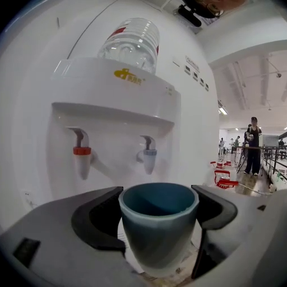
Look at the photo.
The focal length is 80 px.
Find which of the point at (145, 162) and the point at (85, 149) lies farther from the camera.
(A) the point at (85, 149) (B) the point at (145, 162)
B
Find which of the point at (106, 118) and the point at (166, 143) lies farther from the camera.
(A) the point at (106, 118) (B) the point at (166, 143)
B
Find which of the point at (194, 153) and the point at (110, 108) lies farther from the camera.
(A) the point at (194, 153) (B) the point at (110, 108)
A
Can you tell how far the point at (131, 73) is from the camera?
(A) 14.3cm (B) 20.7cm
A
